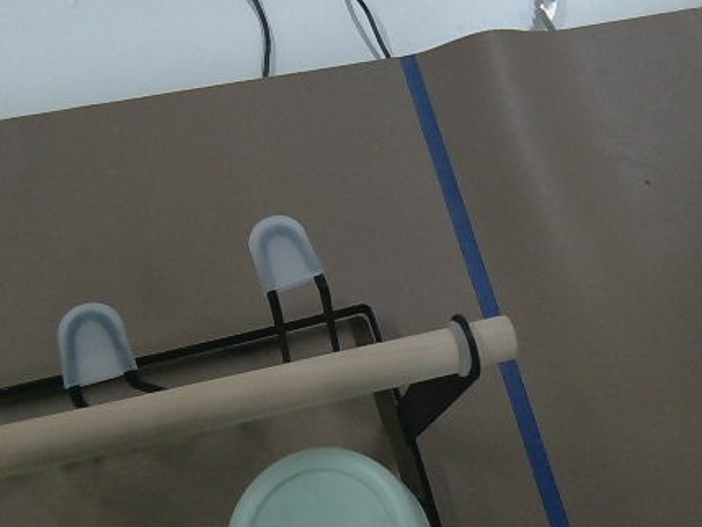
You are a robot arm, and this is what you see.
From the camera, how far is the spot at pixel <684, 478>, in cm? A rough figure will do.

about 39 centimetres

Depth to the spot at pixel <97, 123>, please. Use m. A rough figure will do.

about 0.45 metres

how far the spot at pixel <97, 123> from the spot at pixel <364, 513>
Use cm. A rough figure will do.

about 31 centimetres

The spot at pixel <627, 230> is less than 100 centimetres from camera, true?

yes

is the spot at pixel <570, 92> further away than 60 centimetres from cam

no

